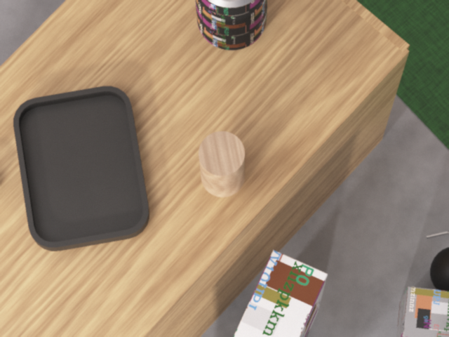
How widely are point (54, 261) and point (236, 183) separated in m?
0.182

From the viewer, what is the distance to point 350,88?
1.484m

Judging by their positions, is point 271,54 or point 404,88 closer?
point 271,54

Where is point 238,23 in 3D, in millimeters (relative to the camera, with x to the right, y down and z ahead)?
(13, -130, 1421)

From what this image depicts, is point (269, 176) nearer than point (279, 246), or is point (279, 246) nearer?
point (269, 176)

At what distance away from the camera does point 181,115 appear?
1.479 metres

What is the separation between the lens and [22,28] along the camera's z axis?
5.992 feet

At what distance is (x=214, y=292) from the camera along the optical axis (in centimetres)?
158.2

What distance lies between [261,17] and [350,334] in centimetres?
43.9

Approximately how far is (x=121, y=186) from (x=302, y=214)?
11.65 inches

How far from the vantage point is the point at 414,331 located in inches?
64.45

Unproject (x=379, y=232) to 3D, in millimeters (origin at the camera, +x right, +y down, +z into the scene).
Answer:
(173, 71, 1760)

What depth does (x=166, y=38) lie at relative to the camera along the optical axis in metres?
1.499

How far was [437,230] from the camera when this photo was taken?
1.759 metres

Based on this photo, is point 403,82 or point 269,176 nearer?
point 269,176

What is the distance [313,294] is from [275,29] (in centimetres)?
25.6

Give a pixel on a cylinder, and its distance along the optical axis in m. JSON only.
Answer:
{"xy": [222, 163], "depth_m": 1.385}

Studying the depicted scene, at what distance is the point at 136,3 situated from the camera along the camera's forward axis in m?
1.508
